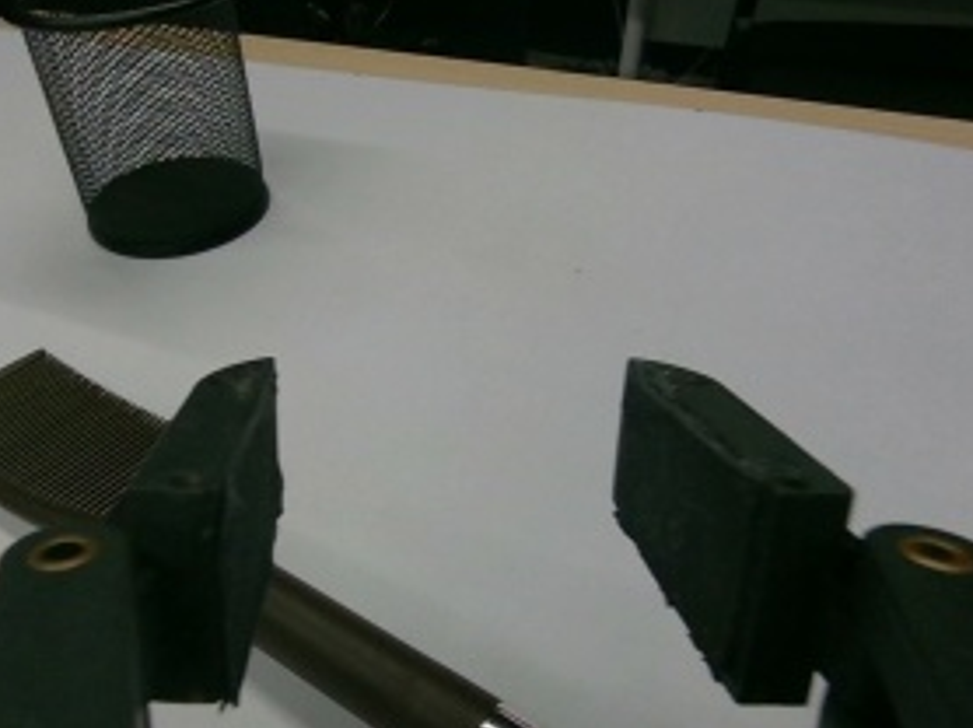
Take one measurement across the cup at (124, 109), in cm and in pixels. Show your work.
True span ≈ 7.4 cm
Opposite edges: (55, 120), (246, 91)
Apparent span = √((246 - 55)² + (120 - 91)²) = 193 px
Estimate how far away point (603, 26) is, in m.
1.745
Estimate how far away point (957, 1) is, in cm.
120.0
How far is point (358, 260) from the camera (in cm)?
31.6
